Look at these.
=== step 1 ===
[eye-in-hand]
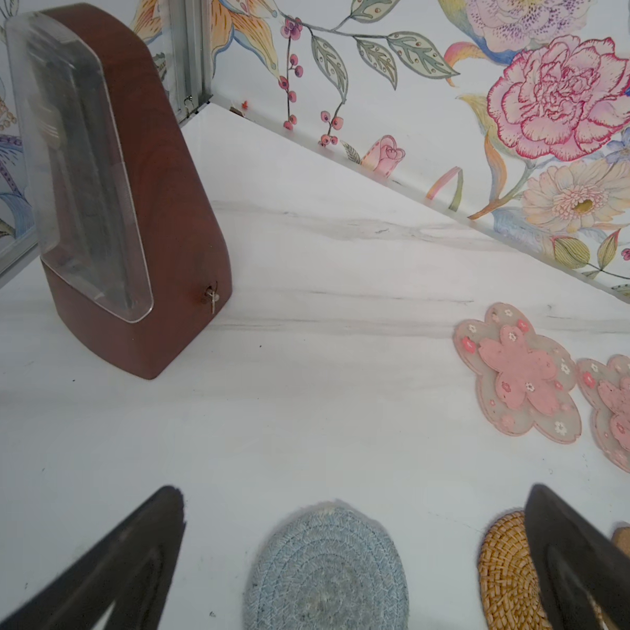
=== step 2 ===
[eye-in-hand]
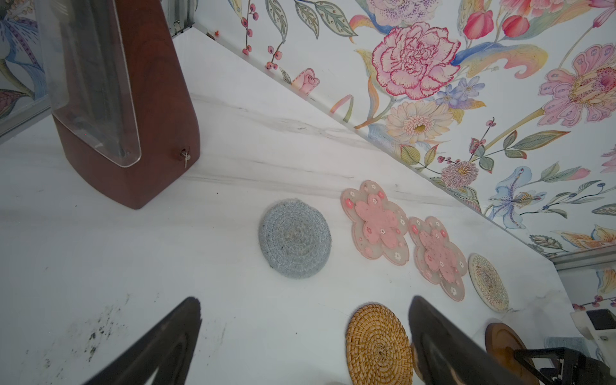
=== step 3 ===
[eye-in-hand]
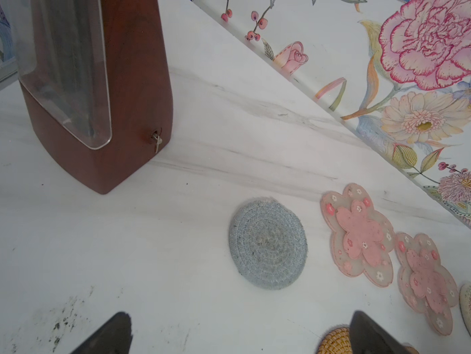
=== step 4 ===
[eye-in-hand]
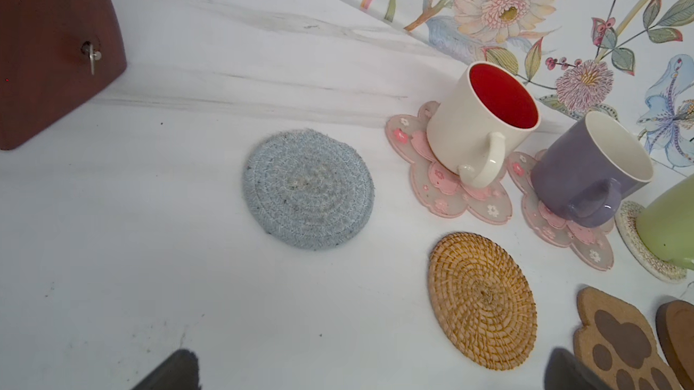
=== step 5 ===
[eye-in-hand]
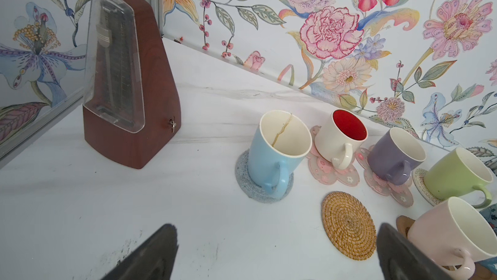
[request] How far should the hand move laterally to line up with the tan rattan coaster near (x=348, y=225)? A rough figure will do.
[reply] 13 centimetres to the right
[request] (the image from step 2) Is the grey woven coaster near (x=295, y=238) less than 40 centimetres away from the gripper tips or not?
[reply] Yes
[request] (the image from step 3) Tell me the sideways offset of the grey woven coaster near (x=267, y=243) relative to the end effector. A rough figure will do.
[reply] 4 centimetres to the right
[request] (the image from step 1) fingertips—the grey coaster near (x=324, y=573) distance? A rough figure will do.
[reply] About 19 centimetres
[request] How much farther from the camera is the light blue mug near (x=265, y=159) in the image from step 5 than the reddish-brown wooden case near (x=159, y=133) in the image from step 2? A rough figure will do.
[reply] 9 centimetres
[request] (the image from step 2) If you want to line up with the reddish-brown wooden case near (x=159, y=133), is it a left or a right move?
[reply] Left
